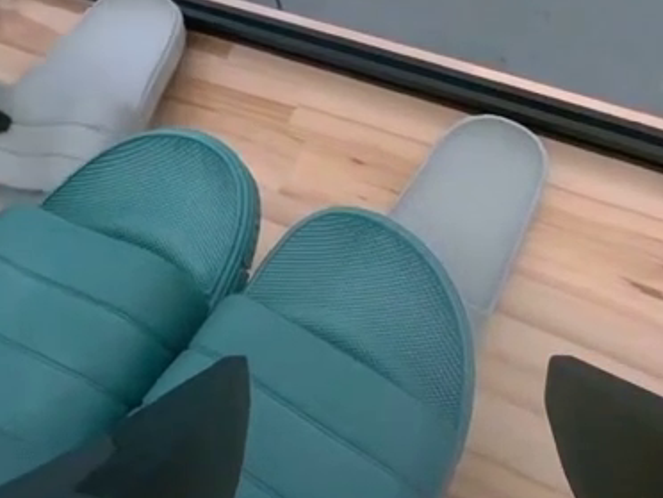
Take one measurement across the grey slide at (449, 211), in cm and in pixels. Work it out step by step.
Real span ≈ 8.3 cm
Edge pixels: (405, 191), (520, 244)
Apparent span = sqrt((520 - 405)^2 + (244 - 191)^2) = 127 px
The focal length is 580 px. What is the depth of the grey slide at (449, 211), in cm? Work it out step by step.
Depth = focal length * real span / apparent span = 580 * 8.3 / 127 = 37.9 cm
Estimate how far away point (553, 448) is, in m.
0.35
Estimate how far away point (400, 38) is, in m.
1.45
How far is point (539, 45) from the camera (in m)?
1.40
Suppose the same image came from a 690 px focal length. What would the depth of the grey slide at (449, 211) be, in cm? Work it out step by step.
Depth = focal length * real span / apparent span = 690 * 8.3 / 127 = 45.1 cm
